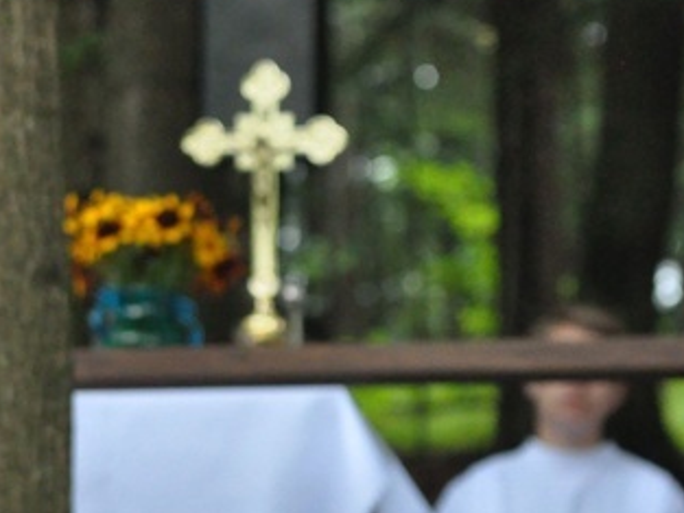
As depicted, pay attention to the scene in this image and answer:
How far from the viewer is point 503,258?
2288 centimetres

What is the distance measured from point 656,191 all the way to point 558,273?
2.42 metres

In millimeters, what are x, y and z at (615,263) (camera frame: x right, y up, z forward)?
(1061, -25, 20363)

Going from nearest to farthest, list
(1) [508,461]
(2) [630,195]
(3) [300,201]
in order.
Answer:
(1) [508,461], (2) [630,195], (3) [300,201]

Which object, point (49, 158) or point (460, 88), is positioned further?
point (460, 88)

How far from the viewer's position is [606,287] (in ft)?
66.8

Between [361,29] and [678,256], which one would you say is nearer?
[361,29]

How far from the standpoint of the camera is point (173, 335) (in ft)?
29.7

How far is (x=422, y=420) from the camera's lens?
25801 millimetres

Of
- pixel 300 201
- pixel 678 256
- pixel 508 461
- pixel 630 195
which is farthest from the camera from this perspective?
pixel 678 256

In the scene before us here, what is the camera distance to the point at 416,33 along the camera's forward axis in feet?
80.2

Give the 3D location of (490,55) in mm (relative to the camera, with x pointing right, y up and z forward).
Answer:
(662, 895, 23369)

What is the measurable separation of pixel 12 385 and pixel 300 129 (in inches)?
201

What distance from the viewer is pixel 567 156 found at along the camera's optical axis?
31223 mm

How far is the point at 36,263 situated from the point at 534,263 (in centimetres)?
1754

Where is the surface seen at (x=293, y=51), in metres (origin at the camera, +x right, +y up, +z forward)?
(-0.12, 0.53, 13.55)

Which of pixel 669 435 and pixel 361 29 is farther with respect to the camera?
pixel 361 29

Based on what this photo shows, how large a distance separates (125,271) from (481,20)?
16135mm

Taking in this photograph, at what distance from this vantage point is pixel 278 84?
1030 cm

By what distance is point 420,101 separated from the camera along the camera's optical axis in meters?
30.8

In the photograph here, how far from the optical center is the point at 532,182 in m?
22.8

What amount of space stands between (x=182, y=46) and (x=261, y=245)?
487cm

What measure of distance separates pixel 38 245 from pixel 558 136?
60.0ft
